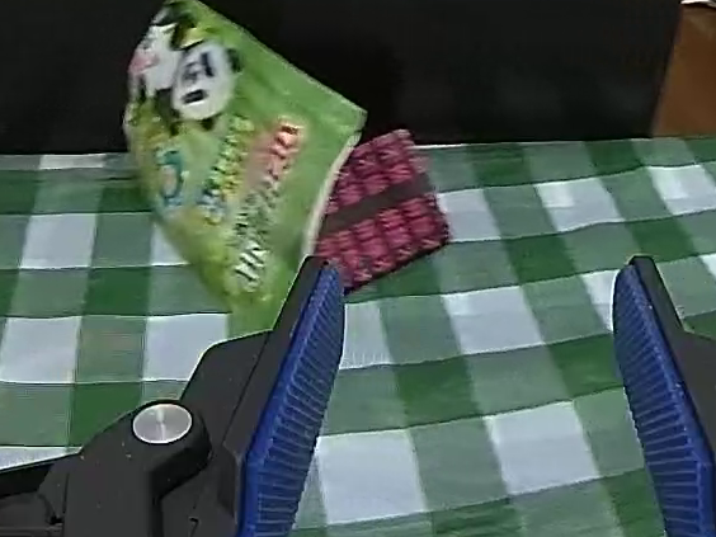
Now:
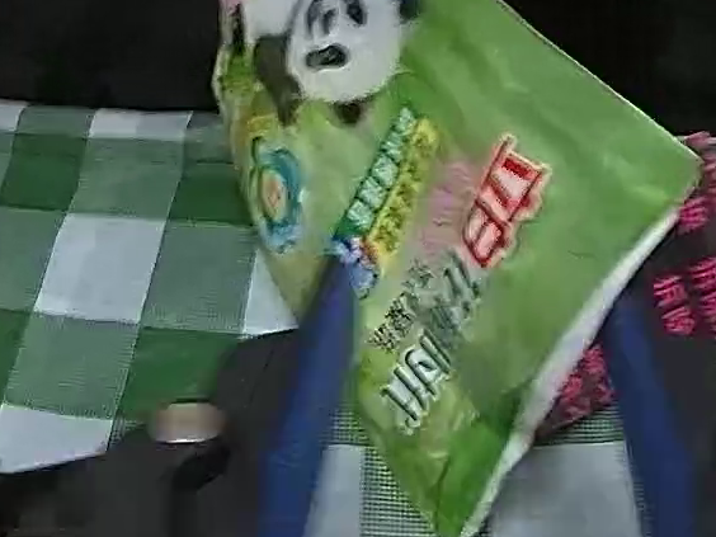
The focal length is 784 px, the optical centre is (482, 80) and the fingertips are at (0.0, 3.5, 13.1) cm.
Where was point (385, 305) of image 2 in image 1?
[233, 224]
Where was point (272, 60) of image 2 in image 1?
[164, 102]
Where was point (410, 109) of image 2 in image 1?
[239, 116]
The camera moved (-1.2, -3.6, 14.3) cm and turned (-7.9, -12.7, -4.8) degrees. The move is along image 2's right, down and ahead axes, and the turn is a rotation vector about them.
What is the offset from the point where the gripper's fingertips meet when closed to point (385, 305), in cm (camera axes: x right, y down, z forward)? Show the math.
Match in image 1: (233, 224)
Lens distortion: small
Corrected for the turn = (233, 224) rotated by (7.9, 12.7, 4.8) degrees = (411, 97)
Disparity in y = 97 - 305 = -208 px
Pixels from centre = 97 - 80 = 17 px
Depth = (focal length * move down - pixels from centre * move ahead) / disparity = (784 * (-3.6) - 17 * 14.3) / (-208) = (-2822.4 - 243.1) / (-208) = -3065.5 / (-208) = 14.7 cm
Right of the camera ~ -1.9 cm
Down from the camera ~ 4.4 cm
Offset = (right, down, depth) - fingertips = (-1.9, 4.4, 14.7) - (0.0, 3.5, 13.1) = (-1.9, 0.9, 1.6) cm
Would the fingertips close on that exact spot? maybe
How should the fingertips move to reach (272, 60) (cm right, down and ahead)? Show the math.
Match in image 1: (164, 102)
Lens distortion: too large to triangulate
Depth by eye ~ 16.5 cm
Right of the camera = (x - centre x) * depth / focal length = (272 - 482) * 16.5 / 784 = -4.4 cm
Down from the camera = (y - centre y) * depth / focal length = (60 - 80) * 16.5 / 784 = -0.4 cm
Offset = (right, down, depth) - fingertips = (-4.4, -0.4, 16.5) - (0.0, 3.5, 13.1) = (-4.4, -3.9, 3.4) cm
Would the fingertips close on that exact spot? no
